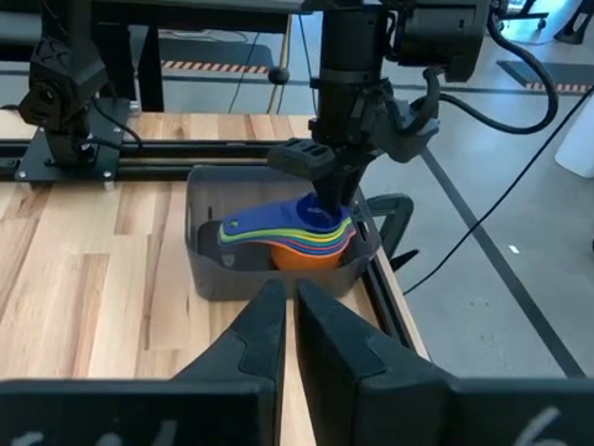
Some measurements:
Q1. Does the grey basket @ (220,268) appear on the left or right relative to the tool tip? Answer in a sentence.
A1. To line up with the grey basket @ (220,268), the gripper must shift left.

Q2. Along the gripper's forward direction, how far do the fingertips have left to the grey basket @ (220,268)? Answer in a sentence.
A2. The fingertips would come level with the grey basket @ (220,268) after a forward move of 9.7 inches.

